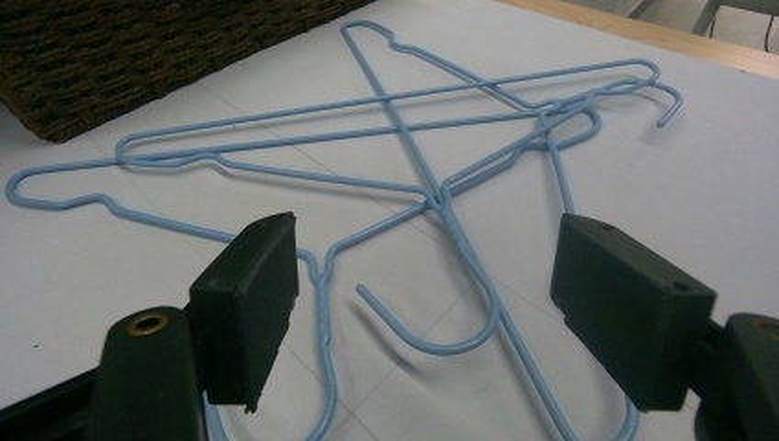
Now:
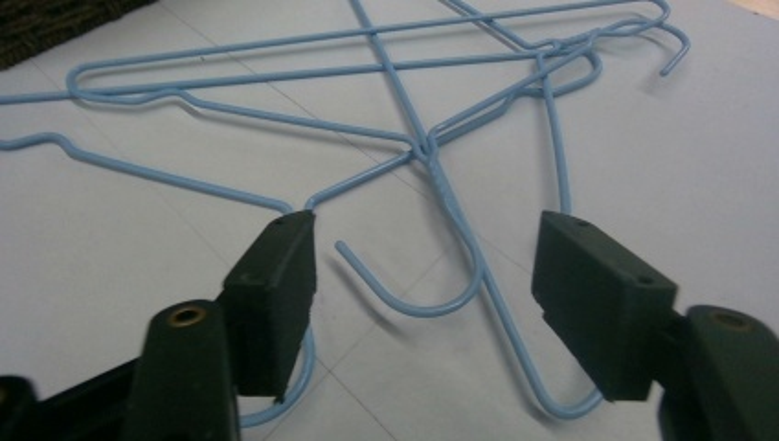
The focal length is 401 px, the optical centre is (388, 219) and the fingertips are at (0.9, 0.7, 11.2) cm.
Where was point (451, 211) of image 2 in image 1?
[466, 255]
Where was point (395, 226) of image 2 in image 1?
[413, 271]
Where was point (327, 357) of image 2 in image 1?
[349, 399]
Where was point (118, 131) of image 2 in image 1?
[157, 191]
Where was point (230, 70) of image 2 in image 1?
[259, 136]
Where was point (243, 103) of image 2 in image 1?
[270, 164]
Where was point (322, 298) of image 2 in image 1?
[343, 341]
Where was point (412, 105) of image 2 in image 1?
[425, 161]
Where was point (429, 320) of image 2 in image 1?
[448, 360]
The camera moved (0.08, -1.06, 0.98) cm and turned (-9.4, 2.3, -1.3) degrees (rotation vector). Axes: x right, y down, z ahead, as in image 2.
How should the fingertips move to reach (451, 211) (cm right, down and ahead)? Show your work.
Match in image 1: (466, 255)
Lens distortion: small
Corrected for the turn = (466, 255) rotated by (9.4, -2.3, 1.3) degrees = (449, 191)
Parallax in y = 191 - 211 = -20 px
Pixels from centre = 191 - 219 = -28 px
Depth = (focal length * move down - pixels from centre * move ahead) / parallax = (401 * (-1.06) - (-28) * 0.98) / (-20) = (-425.06 - (-27.44)) / (-20) = -397.62 / (-20) = 19.9 cm
Right of the camera = (x - centre x) * depth / focal length = (451 - 388) * 19.9 / 401 = 3.1 cm
Down from the camera = (y - centre y) * depth / focal length = (211 - 219) * 19.9 / 401 = -0.4 cm
Offset = (right, down, depth) - fingertips = (3.1, -0.4, 19.9) - (0.9, 0.7, 11.2) = (2.2, -1.1, 8.7) cm
If I closed now, would that point be between the fingertips? no
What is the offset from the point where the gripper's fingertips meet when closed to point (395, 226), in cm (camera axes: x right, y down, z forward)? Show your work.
Match in image 1: (413, 271)
Lens distortion: small
Corrected for the turn = (413, 271) rotated by (9.4, -2.3, 1.3) degrees = (396, 205)
Parallax in y = 205 - 226 = -21 px
Pixels from centre = 205 - 219 = -14 px
Depth = (focal length * move down - pixels from centre * move ahead) / parallax = (401 * (-1.06) - (-14) * 0.98) / (-21) = (-425.06 - (-13.72)) / (-21) = -411.34 / (-21) = 19.6 cm
Right of the camera = (x - centre x) * depth / focal length = (395 - 388) * 19.6 / 401 = 0.3 cm
Down from the camera = (y - centre y) * depth / focal length = (226 - 219) * 19.6 / 401 = 0.3 cm
Offset = (right, down, depth) - fingertips = (0.3, 0.3, 19.6) - (0.9, 0.7, 11.2) = (-0.6, -0.4, 8.4) cm
If I closed now, would that point be between the fingertips? no
